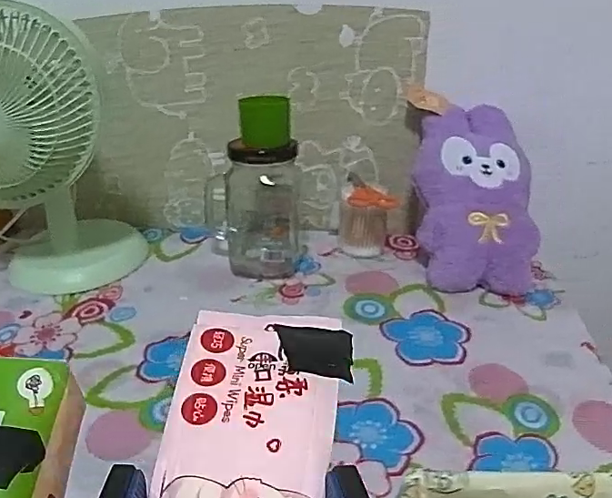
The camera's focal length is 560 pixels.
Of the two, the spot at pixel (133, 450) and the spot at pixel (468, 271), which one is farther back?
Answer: spot at pixel (468, 271)
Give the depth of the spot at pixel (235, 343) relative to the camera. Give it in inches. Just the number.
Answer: 5.4
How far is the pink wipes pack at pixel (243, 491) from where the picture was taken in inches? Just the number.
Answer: 4.3
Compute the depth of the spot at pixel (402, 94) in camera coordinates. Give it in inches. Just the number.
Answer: 25.3
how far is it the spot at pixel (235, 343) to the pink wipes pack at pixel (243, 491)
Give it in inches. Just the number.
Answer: 1.6
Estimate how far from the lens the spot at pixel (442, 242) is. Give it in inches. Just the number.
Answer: 22.4
